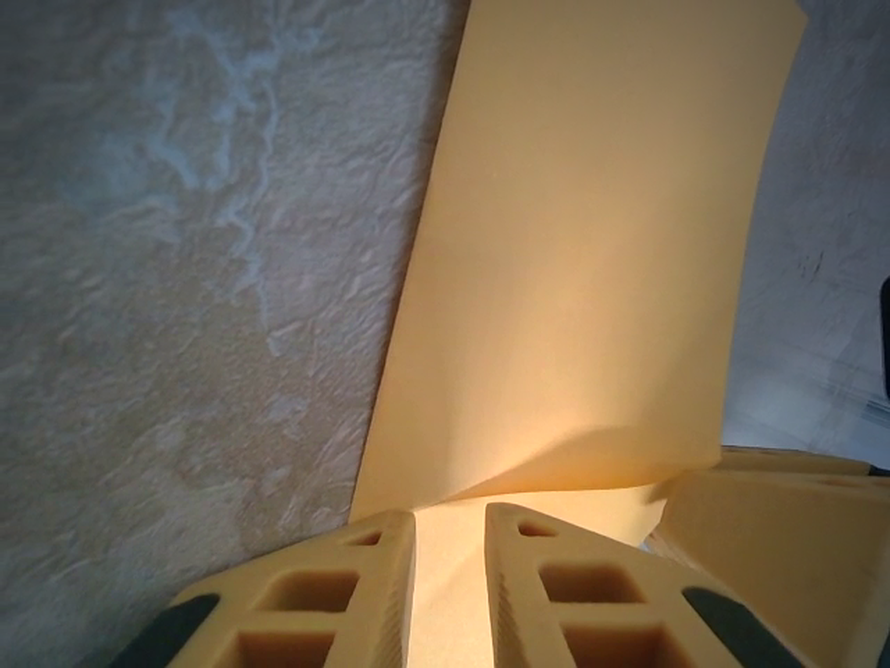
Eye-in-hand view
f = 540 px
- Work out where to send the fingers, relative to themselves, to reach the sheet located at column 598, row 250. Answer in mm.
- 28 millimeters to the right, 41 millimeters up, 26 millimeters forward
